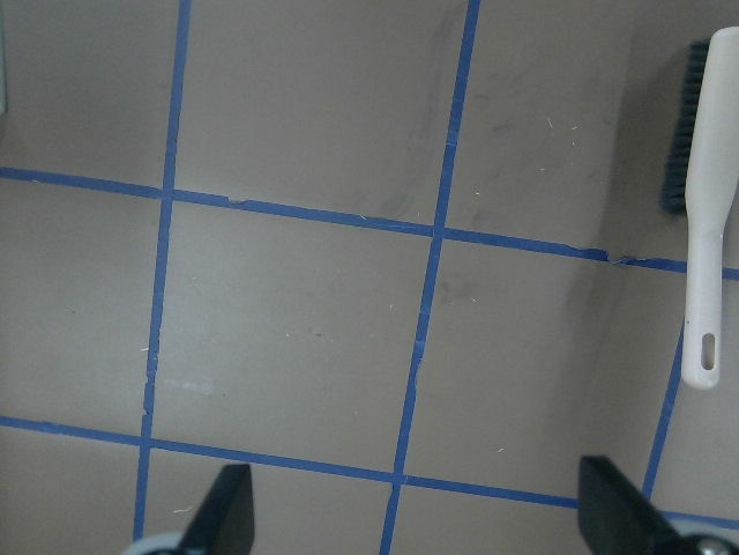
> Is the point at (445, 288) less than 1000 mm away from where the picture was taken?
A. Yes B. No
A
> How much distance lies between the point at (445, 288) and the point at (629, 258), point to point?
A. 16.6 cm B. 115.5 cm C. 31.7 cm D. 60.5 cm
A
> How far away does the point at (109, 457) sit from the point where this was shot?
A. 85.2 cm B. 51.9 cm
B
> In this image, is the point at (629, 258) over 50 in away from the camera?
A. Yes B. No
B
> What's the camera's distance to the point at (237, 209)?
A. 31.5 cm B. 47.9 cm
B
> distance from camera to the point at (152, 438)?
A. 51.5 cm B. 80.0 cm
A
